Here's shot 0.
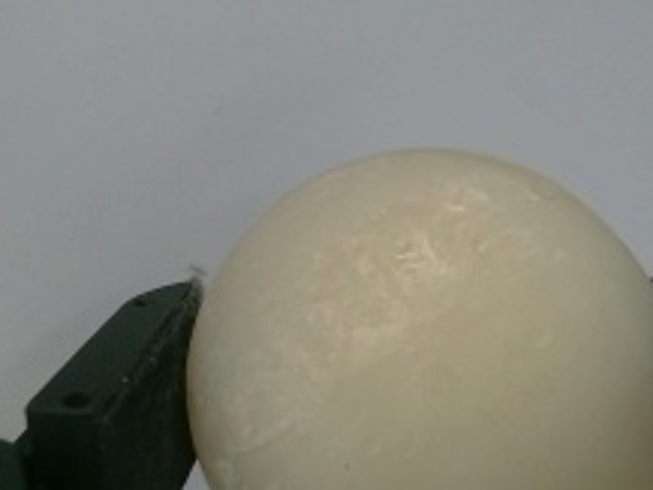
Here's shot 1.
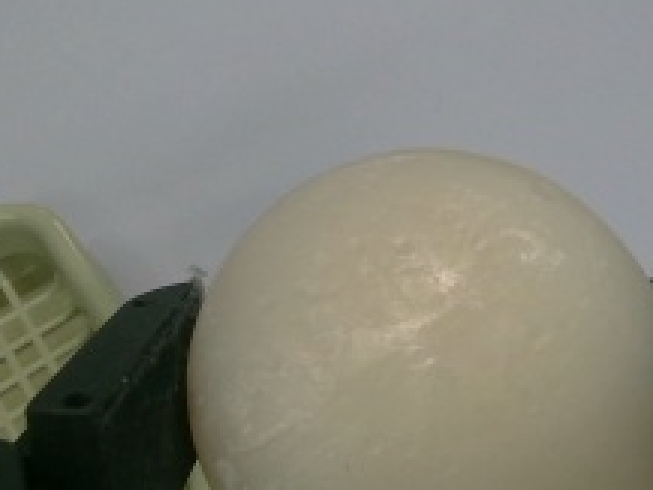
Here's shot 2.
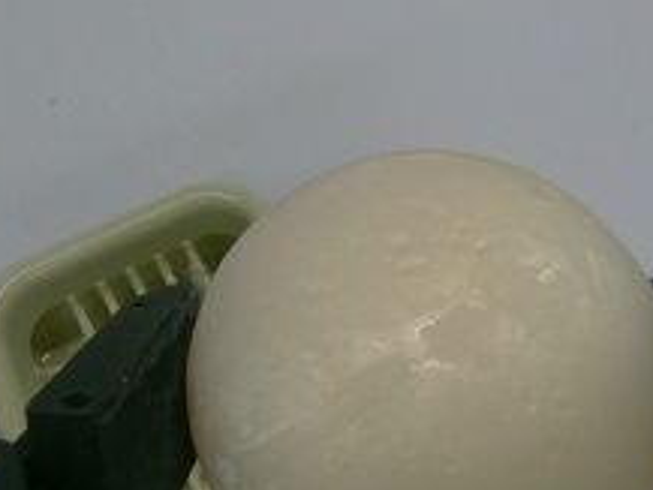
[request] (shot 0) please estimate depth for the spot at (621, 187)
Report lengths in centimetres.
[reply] ~22.3 cm.
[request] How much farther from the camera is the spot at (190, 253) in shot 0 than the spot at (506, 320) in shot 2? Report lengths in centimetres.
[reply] 14.4 cm.
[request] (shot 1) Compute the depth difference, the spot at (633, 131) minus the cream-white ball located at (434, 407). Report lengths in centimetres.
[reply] ~17.8 cm.
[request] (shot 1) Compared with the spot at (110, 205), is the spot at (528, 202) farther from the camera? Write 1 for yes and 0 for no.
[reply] 0
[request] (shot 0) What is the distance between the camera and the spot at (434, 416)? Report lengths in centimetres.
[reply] ~7.0 cm.
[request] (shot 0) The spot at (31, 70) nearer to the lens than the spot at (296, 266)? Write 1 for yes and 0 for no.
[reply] 0
